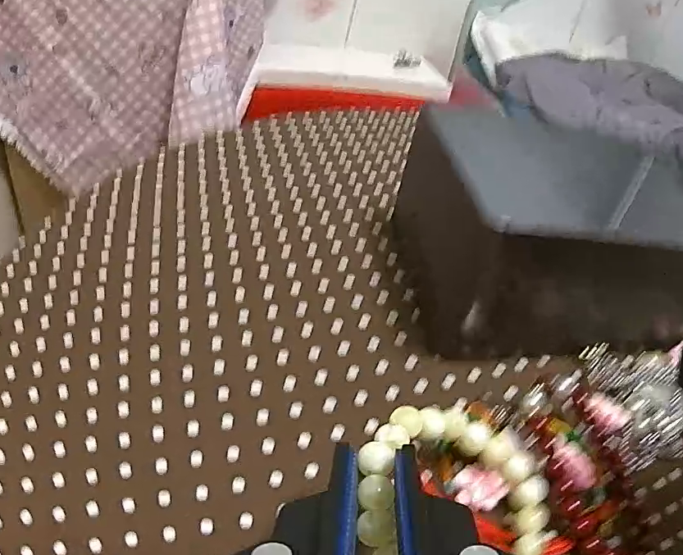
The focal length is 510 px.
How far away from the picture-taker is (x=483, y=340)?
187 millimetres

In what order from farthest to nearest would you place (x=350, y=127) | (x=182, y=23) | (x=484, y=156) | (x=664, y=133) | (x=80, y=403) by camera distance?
(x=664, y=133) → (x=182, y=23) → (x=350, y=127) → (x=484, y=156) → (x=80, y=403)

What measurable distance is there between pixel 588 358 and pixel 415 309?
0.265 ft

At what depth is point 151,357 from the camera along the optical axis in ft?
0.58

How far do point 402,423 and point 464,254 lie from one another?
0.202 feet

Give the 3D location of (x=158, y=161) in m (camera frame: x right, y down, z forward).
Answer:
(-0.105, -0.068, 0.273)

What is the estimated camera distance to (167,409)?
0.16m

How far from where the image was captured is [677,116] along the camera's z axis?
1.08m

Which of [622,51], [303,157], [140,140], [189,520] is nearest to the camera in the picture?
[189,520]

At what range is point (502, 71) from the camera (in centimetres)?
132.5

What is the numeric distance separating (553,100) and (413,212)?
1.21 metres

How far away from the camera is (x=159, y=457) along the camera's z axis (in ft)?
0.48

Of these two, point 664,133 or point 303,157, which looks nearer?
point 303,157

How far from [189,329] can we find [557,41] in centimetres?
181.9

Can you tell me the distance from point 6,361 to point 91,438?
53mm

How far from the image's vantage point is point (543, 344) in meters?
0.20

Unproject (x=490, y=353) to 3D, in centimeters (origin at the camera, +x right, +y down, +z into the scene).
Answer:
(5.9, 3.0, 19.4)

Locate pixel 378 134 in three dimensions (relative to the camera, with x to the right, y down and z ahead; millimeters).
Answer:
(24, -98, 335)

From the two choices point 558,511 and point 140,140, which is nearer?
point 558,511

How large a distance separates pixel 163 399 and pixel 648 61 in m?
2.12

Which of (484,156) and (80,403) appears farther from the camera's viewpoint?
(484,156)

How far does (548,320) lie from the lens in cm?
18.6

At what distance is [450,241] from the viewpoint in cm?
18.0
